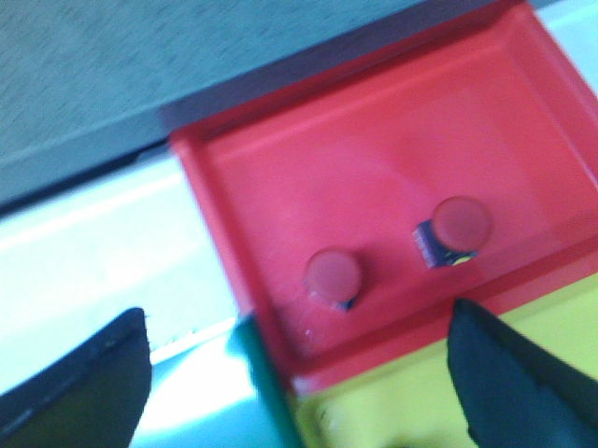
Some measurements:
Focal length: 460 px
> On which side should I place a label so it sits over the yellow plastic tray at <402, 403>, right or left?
right
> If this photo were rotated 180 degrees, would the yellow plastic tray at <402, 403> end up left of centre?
yes
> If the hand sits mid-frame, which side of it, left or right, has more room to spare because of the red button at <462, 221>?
left
